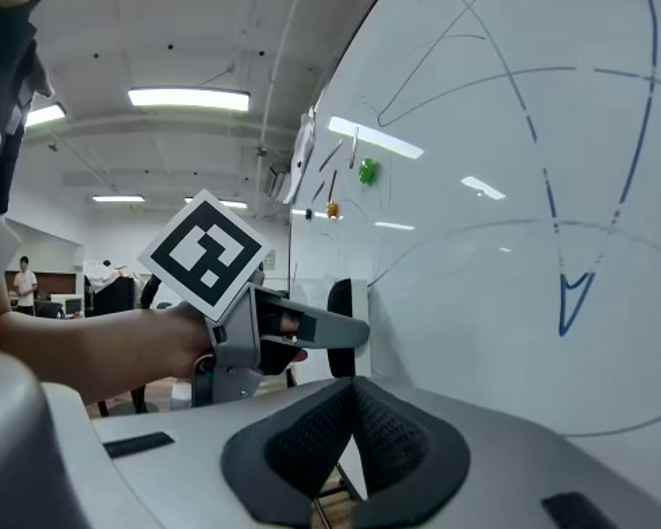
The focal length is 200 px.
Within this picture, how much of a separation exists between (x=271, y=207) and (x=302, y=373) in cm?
456.5

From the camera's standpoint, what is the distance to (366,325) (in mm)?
184

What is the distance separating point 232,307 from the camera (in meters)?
0.122

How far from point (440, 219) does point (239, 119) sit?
3.314 metres

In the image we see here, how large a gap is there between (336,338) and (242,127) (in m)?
3.399

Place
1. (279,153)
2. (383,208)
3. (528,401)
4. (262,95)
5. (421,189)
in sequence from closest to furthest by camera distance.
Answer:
1. (528,401)
2. (421,189)
3. (383,208)
4. (262,95)
5. (279,153)

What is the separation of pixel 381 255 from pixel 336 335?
90 millimetres

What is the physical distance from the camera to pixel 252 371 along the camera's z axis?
145 mm

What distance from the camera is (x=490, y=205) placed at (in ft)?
0.308

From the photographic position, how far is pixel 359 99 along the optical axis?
0.272 meters

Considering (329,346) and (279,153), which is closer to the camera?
(329,346)

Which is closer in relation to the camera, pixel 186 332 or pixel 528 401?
pixel 528 401

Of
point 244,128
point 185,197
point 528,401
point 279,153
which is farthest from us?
point 185,197

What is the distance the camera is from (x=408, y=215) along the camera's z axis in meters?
0.163

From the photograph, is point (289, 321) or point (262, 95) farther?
point (262, 95)

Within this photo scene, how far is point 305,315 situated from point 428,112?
0.196 m

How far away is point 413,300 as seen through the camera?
151 mm

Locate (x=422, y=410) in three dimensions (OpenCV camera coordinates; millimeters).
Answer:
(35, 57, 63)

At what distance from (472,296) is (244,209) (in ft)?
16.942

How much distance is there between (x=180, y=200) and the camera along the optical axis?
403.6 cm

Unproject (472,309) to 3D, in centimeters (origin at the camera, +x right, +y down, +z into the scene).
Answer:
(8.3, 2.6, 10.1)

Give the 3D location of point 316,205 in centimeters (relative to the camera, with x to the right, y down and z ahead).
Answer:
(-3.3, -13.3, 45.6)

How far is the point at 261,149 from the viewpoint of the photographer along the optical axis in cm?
235.9
